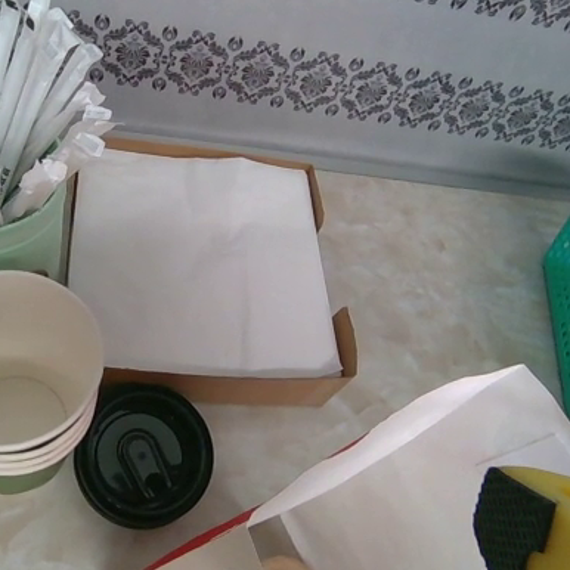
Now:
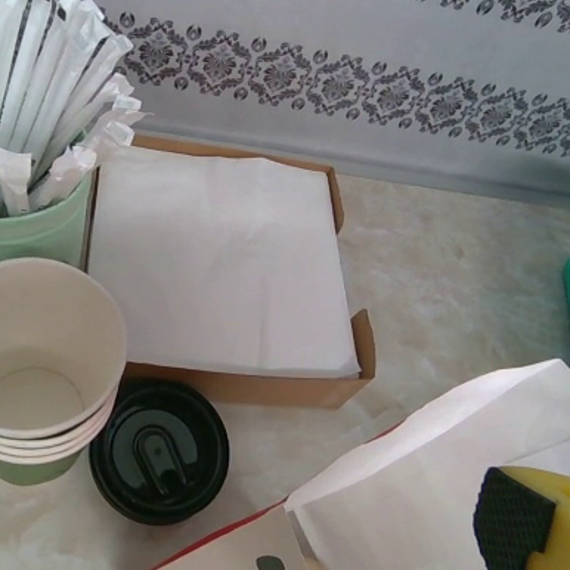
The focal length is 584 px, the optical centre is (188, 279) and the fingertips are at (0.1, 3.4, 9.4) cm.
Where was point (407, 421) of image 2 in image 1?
[378, 428]
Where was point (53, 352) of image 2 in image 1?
[34, 361]
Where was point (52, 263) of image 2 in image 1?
[27, 275]
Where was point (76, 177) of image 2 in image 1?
[47, 189]
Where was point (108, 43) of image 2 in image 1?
[77, 52]
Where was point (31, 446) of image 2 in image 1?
[12, 459]
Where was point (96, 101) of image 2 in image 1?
[68, 109]
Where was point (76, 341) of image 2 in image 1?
[55, 351]
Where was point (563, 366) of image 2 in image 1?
[527, 372]
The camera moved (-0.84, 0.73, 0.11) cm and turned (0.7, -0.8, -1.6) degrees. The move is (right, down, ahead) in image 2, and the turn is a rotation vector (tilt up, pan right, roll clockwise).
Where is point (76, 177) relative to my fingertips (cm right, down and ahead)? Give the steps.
In image 1: (47, 189)
Lens distortion: small
Corrected for the turn = (47, 189) rotated by (-0.7, 0.8, 1.6) degrees = (58, 193)
Parallax in x = 58 - 76 = -18 px
Pixels from centre = 58 - 188 = -130 px
Depth = (focal length · move right - pixels from centre · move ahead) / parallax = (584 · (-0.84) - (-130) · 0.11) / (-18) = (-490.56 - (-14.3)) / (-18) = -476.26 / (-18) = 26.5 cm
Right of the camera = (x - centre x) · depth / focal length = (76 - 188) · 26.5 / 584 = -5.1 cm
Down from the camera = (y - centre y) · depth / focal length = (177 - 279) · 26.5 / 584 = -4.6 cm
From the fingertips = (right, down, depth) - fingertips = (-5.1, -4.6, 26.5) - (0.1, 3.4, 9.4) = (-5.2, -8.0, 17.1) cm
Between the fingers? no
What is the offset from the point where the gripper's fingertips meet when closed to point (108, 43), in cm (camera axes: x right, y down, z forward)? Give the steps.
In image 1: (77, 52)
Lens distortion: small
Corrected for the turn = (77, 52) rotated by (-0.7, 0.8, 1.6) degrees = (92, 58)
Parallax in x = 92 - 108 = -16 px
Pixels from centre = 92 - 188 = -96 px
Depth = (focal length · move right - pixels from centre · move ahead) / parallax = (584 · (-0.84) - (-96) · 0.11) / (-16) = (-490.56 - (-10.56)) / (-16) = -480 / (-16) = 30.0 cm
Right of the camera = (x - centre x) · depth / focal length = (108 - 188) · 30.0 / 584 = -4.1 cm
Down from the camera = (y - centre y) · depth / focal length = (43 - 279) · 30.0 / 584 = -12.1 cm
From the fingertips = (right, down, depth) - fingertips = (-4.1, -12.1, 30.0) - (0.1, 3.4, 9.4) = (-4.2, -15.5, 20.6) cm
Between the fingers? no
